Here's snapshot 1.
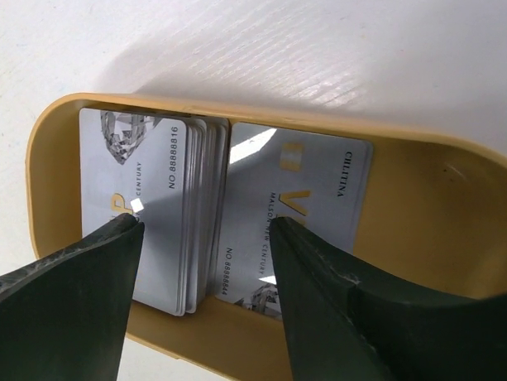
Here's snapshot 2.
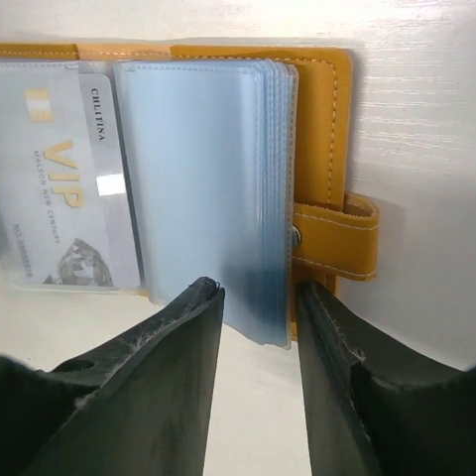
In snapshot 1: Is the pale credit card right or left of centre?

left

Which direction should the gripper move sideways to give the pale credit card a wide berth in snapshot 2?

right

